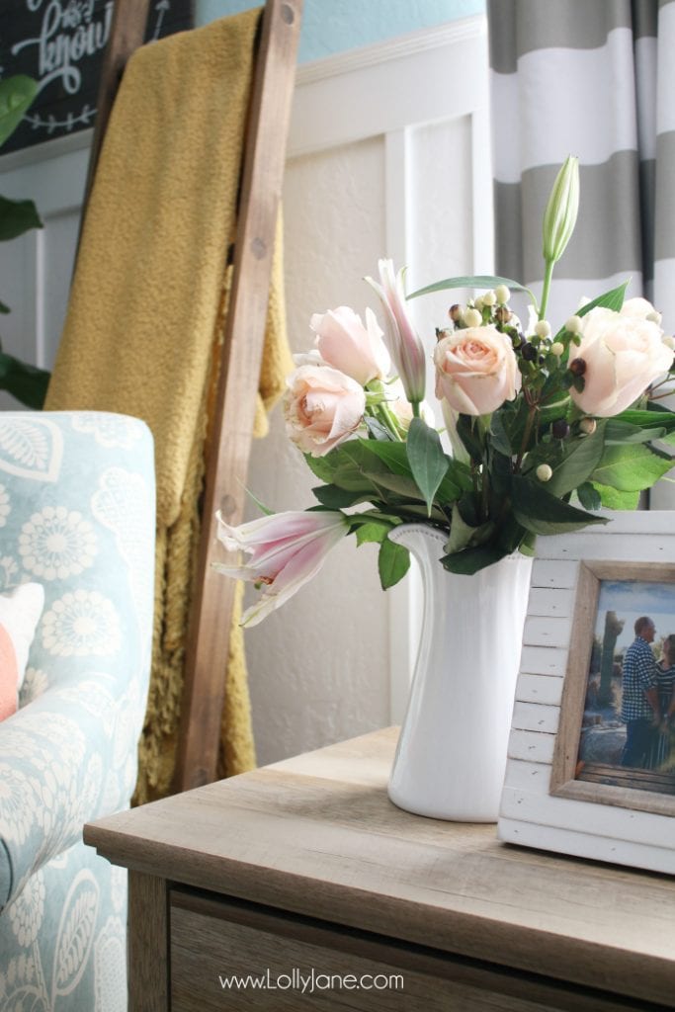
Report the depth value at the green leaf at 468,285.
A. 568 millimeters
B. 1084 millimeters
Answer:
B
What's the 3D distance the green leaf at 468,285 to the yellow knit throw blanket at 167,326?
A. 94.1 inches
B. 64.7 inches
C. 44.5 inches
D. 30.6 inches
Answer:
D
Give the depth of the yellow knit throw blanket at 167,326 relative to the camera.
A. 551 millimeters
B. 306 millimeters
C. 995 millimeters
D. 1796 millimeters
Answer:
D
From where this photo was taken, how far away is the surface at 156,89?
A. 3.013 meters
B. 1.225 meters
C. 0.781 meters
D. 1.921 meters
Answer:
D
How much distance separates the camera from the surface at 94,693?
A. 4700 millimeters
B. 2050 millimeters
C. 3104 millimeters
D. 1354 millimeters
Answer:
D
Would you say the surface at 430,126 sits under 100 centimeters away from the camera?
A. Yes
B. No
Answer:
B
